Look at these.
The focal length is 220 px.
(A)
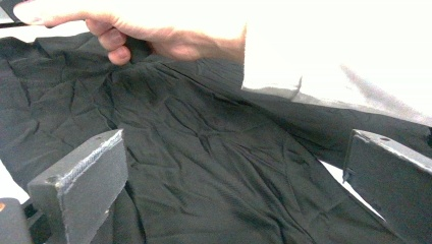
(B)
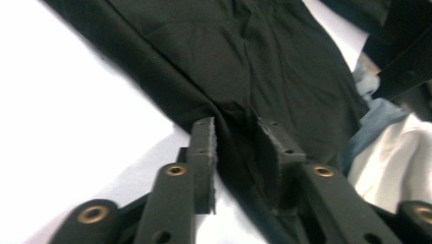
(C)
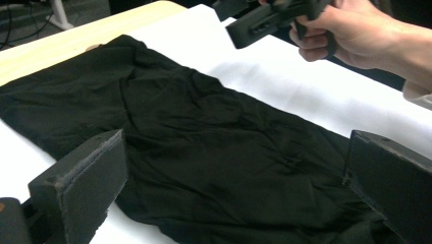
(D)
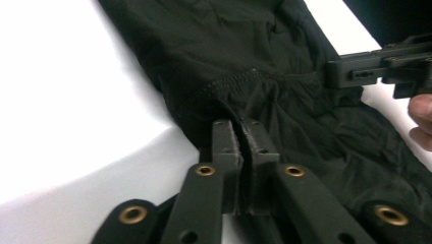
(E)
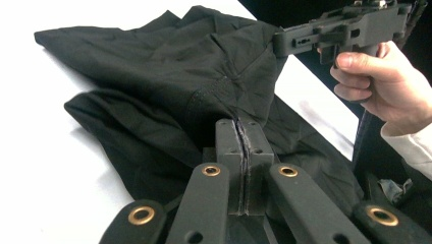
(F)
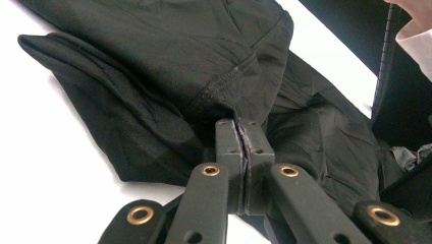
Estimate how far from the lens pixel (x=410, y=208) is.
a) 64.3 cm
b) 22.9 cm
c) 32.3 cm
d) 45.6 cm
c)

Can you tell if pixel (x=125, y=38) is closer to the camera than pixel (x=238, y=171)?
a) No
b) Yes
a)

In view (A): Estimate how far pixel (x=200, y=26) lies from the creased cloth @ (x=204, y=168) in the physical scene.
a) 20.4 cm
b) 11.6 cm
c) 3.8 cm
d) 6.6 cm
b)

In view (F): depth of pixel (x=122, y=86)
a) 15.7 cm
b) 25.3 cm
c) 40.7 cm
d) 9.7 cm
d)

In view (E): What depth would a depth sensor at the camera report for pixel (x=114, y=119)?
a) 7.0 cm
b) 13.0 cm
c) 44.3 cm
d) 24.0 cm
b)

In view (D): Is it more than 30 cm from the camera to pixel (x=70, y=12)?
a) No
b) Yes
a)

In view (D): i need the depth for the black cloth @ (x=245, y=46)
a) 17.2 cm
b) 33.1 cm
a)

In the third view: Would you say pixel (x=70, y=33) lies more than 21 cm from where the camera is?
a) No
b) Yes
b)

